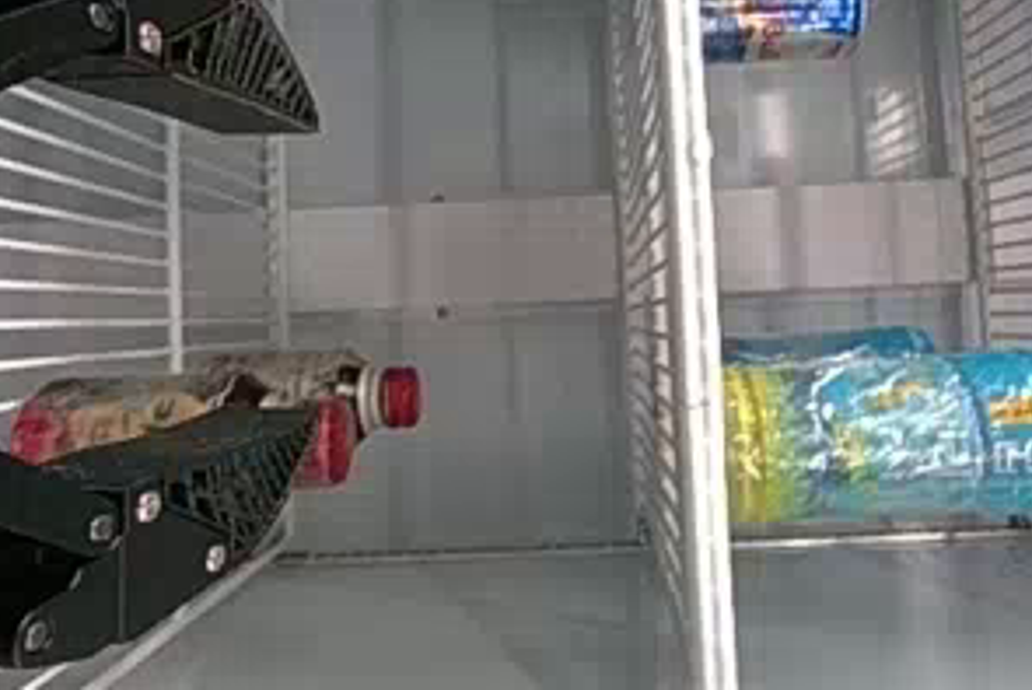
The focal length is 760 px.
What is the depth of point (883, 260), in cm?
60.0
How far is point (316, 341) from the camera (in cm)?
61.8
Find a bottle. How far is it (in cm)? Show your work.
Pixel: (928, 436)
Edges: (956, 360), (962, 514)
Size in the image = √((962 − 956)² + (514 − 360)²) = 154 px
True size ≈ 6.2 cm
Distance from the camera = focal length × true size / size in the image = 760 × 6.2 / 154 = 30.6 cm
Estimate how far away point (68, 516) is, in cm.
10.5
